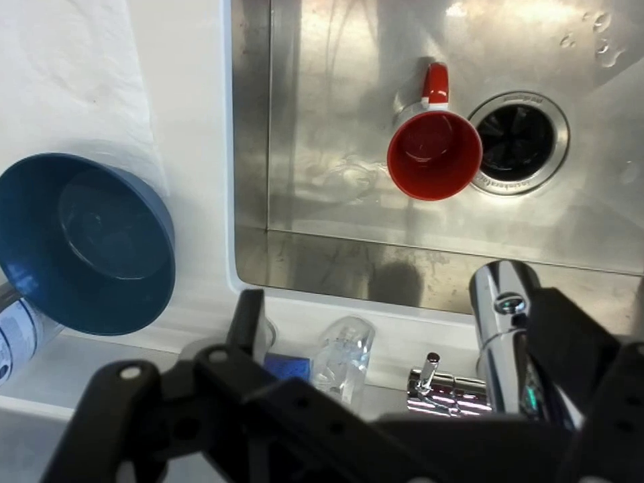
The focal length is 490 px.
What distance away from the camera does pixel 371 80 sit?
0.561m

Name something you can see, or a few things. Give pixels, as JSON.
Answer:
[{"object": "faucet spout", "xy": [501, 322]}]

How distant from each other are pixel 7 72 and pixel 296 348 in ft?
1.233

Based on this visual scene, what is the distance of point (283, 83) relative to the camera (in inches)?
22.71

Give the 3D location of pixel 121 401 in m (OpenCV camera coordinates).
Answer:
(-0.040, 0.032, 0.097)

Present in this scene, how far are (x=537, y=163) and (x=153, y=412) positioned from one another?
0.566 m

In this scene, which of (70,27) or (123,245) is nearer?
(70,27)

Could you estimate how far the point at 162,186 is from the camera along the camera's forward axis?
460 mm

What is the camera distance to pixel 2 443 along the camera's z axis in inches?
16.94

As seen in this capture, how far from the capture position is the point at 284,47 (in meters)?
0.558

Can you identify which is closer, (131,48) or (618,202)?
(131,48)

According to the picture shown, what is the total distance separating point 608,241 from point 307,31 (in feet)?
1.420

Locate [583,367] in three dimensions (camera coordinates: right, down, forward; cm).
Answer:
(6.9, 3.3, 13.1)

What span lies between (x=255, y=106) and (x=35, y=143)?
22.5 centimetres

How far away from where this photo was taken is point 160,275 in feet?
1.562

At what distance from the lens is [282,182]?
63.0 centimetres

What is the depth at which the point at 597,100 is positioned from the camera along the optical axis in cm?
54.0
